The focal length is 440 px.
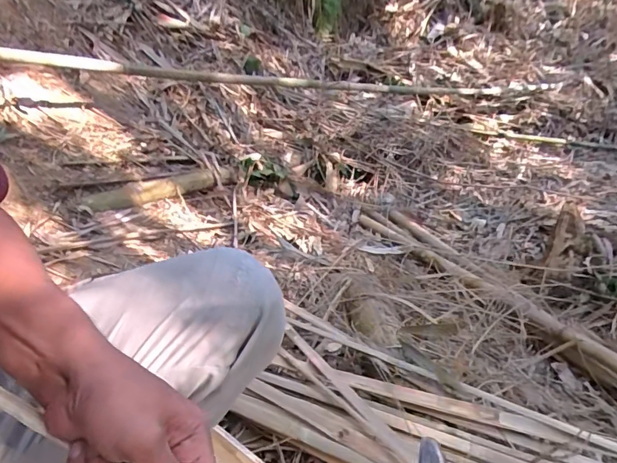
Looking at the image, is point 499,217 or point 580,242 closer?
point 580,242

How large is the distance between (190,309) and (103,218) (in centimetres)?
96.5

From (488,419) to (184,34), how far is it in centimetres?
193.0

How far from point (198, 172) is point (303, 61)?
1358 mm

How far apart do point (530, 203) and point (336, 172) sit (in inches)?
37.16

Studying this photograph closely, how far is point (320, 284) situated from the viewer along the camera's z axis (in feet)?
4.21

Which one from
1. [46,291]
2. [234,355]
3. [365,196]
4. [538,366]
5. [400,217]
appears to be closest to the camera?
[46,291]

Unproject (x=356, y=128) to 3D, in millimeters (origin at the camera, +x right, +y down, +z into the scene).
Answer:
(227, -485, 2059)

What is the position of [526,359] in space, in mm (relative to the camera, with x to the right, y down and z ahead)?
(522, 306, 1046)

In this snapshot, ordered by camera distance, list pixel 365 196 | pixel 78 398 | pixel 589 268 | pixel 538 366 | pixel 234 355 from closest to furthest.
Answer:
pixel 78 398
pixel 234 355
pixel 538 366
pixel 589 268
pixel 365 196

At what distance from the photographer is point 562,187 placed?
2.25m

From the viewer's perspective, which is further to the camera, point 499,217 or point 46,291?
point 499,217

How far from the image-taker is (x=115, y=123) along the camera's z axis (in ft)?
4.75

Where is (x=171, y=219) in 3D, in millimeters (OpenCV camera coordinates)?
(-429, -37, 1366)

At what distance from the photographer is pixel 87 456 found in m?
0.26

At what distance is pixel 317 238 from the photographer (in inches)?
58.92

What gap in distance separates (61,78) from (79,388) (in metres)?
1.49

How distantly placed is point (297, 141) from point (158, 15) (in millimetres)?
852

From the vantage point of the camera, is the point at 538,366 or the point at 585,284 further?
the point at 585,284

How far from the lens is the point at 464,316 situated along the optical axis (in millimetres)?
1161

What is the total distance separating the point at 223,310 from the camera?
395 millimetres

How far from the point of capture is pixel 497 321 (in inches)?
42.91

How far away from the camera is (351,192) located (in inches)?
76.28
